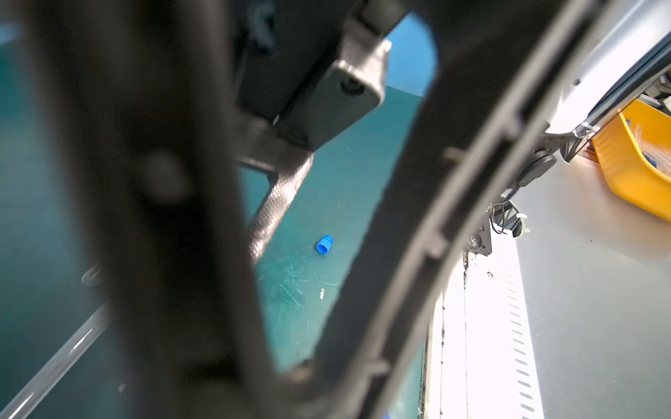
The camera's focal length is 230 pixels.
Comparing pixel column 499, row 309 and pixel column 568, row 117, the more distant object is pixel column 499, row 309.
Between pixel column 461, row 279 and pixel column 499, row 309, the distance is 57 millimeters.
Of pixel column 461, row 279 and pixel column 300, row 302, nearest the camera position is pixel column 300, row 302.
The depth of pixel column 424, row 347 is 265 millimeters.
